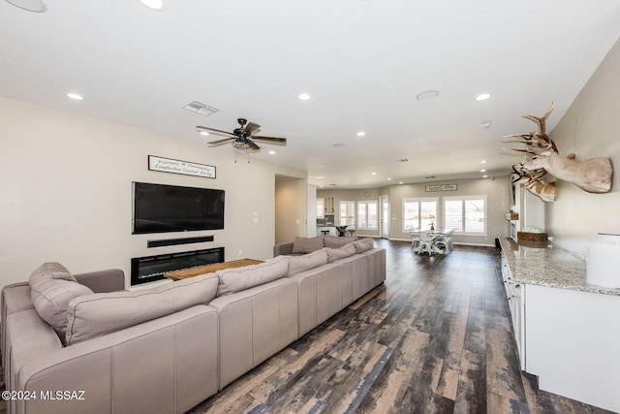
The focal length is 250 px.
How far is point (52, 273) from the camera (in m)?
1.97
